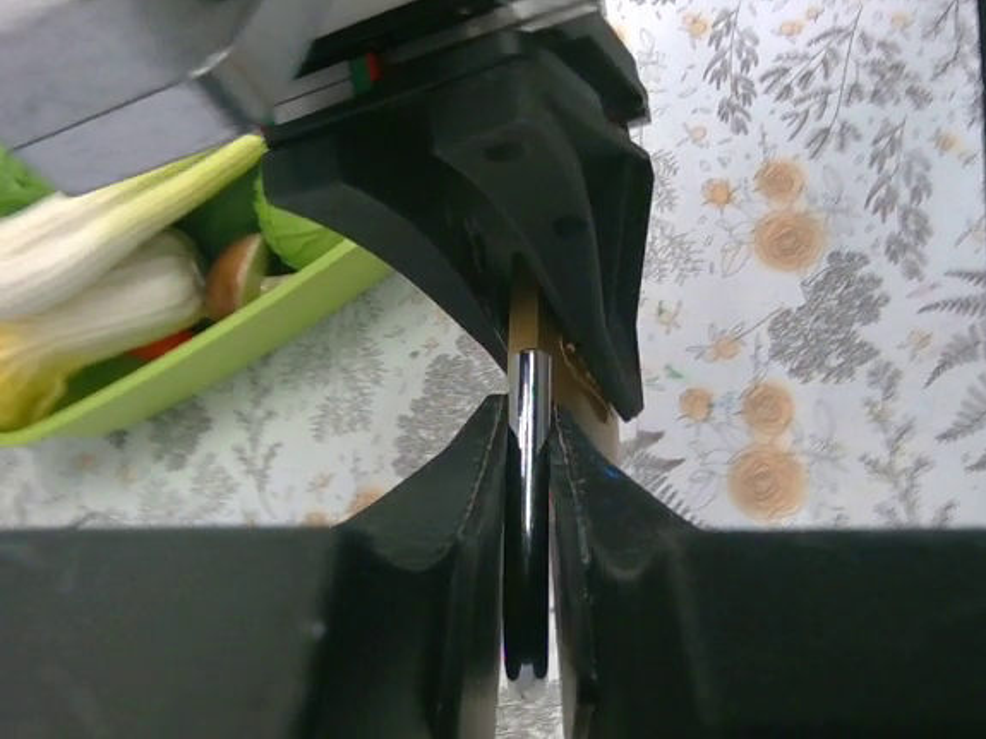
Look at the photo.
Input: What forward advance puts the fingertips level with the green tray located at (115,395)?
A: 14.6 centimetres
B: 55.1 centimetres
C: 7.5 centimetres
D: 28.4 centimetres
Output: A
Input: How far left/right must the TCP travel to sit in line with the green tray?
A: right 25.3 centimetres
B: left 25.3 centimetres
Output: B
